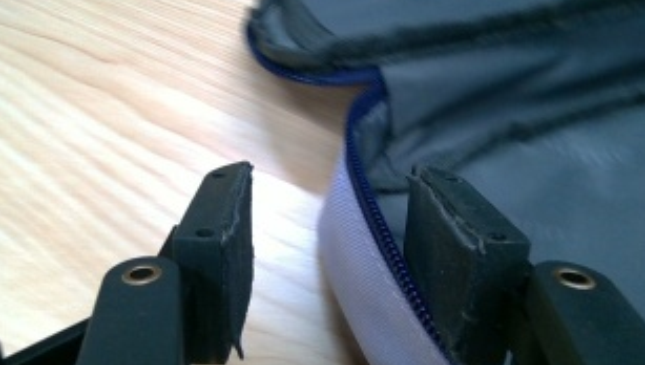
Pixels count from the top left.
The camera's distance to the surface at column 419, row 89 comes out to 159 mm.
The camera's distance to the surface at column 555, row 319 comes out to 61 mm.
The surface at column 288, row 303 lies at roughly 141 mm from the camera.
